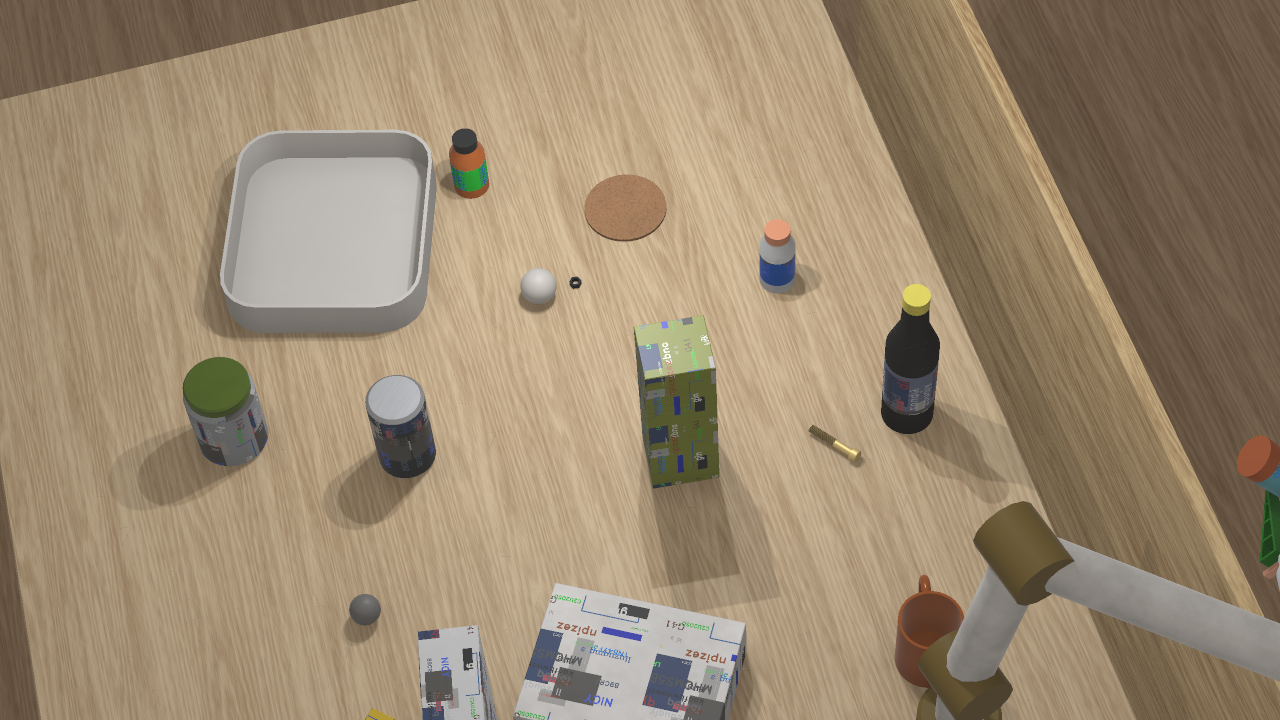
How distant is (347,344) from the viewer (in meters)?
2.948

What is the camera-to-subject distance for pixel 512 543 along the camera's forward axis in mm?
2786

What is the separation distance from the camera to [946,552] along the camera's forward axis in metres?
2.756

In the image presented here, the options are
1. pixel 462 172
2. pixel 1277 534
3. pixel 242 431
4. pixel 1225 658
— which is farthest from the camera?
pixel 462 172

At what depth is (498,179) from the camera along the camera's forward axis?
3078mm

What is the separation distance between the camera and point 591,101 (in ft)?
10.307

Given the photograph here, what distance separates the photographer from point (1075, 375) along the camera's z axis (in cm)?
295.0

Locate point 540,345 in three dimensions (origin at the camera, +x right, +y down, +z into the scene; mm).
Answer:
(-117, -17, 2935)

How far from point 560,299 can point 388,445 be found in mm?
315

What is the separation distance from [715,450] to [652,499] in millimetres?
98

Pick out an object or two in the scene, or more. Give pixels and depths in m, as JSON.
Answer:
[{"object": "can", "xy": [400, 426], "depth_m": 2.746}, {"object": "mug", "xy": [923, 628], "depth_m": 2.694}]

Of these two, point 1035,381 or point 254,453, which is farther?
point 1035,381

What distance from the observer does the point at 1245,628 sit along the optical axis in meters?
2.362

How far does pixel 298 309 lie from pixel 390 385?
0.217 meters

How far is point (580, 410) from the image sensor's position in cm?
288.2

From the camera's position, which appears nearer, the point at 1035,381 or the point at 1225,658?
the point at 1225,658

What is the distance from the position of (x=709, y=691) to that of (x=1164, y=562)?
0.564 meters

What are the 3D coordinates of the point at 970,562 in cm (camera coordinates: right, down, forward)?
(36.5, 22.3, 274.7)
